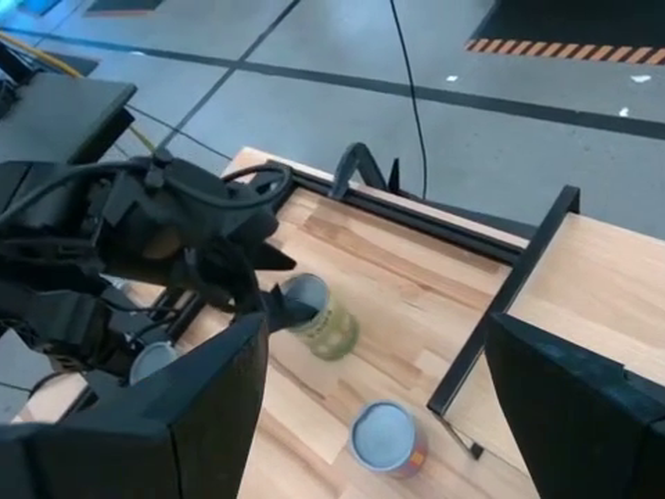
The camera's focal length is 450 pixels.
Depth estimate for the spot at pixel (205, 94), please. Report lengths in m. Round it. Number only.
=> 2.9
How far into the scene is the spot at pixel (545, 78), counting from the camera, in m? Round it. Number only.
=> 1.8
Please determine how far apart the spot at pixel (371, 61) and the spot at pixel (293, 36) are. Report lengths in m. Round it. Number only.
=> 0.8
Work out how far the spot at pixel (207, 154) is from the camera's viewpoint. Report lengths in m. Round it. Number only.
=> 2.5
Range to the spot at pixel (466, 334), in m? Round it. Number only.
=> 0.5
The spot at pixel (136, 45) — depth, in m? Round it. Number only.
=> 3.9
